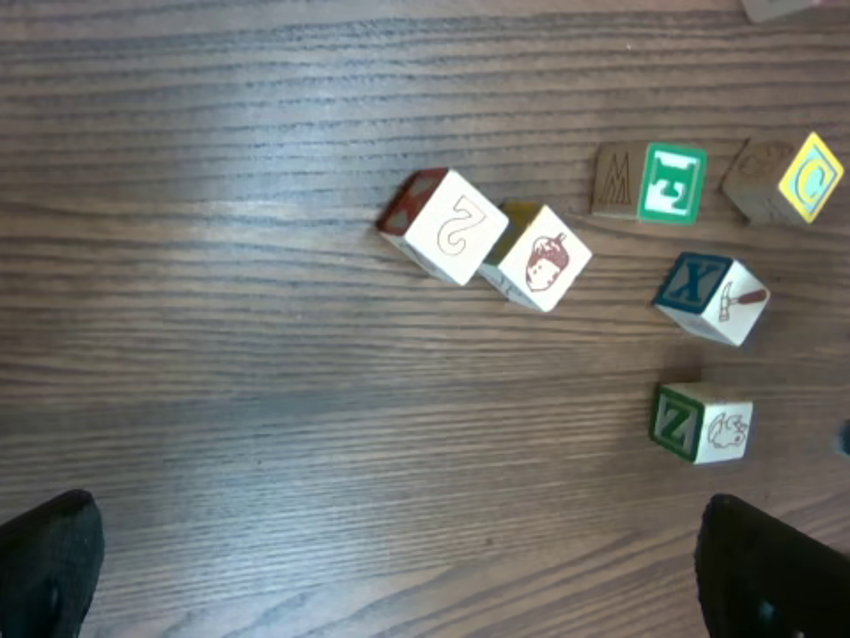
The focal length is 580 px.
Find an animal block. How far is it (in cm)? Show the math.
Location: (443, 224)
Opposite edges: (404, 192), (486, 256)
Span in the image = √((486 − 404)² + (256 − 192)²) = 104 px
Physical span ≈ 3.8 cm
Depth = focal length × physical span ÷ span in the image = 580 × 3.8 ÷ 104 = 21.2 cm
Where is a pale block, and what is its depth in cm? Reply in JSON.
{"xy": [714, 298], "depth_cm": 24.8}
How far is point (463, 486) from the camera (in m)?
0.262
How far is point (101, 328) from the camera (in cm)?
19.9
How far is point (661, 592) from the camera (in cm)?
32.1
